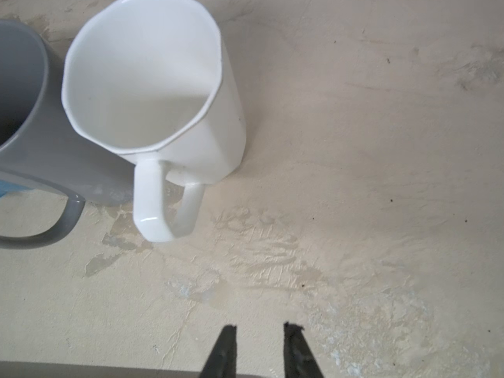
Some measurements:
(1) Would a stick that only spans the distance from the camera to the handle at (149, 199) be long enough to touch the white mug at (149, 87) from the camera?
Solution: no
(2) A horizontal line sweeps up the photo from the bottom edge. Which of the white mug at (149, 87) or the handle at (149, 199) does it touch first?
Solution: the handle
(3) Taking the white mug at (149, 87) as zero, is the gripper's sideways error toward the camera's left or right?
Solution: right
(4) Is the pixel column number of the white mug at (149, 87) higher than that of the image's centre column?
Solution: no
